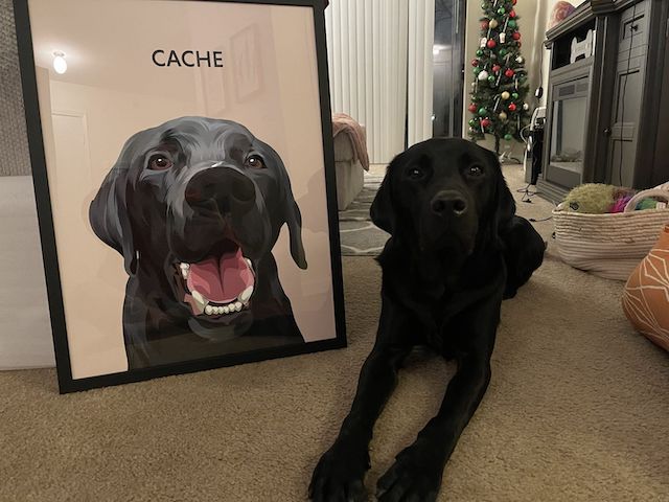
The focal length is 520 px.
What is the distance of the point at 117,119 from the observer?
1138 mm

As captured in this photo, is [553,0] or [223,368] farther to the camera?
[553,0]

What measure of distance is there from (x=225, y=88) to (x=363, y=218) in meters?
1.99

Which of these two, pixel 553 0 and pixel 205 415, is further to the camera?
pixel 553 0

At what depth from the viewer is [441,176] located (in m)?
1.15

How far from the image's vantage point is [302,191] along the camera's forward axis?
1.28 meters

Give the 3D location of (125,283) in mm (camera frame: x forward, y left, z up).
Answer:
(1186, 474, -75)

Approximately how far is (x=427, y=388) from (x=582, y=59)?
275 centimetres

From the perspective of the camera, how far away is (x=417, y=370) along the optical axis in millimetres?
1257

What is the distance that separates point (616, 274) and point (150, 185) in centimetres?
158

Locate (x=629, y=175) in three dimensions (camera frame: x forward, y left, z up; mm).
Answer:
(2521, -1427, 366)

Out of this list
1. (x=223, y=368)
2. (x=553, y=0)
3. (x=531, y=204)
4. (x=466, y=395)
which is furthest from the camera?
(x=553, y=0)

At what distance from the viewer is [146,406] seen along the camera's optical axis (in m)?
1.10

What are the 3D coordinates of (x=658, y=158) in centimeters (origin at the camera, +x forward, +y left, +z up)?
(240, -149, 43)

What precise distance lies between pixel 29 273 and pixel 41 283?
0.03 m

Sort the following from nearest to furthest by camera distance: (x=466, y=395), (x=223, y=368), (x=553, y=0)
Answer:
(x=466, y=395)
(x=223, y=368)
(x=553, y=0)

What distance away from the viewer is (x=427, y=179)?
118 cm

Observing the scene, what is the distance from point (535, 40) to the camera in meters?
5.47

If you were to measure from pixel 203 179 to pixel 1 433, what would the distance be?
65cm

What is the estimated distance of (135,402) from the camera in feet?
3.66

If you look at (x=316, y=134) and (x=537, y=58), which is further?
(x=537, y=58)

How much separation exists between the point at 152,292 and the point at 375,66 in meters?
4.98

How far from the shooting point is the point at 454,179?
115cm
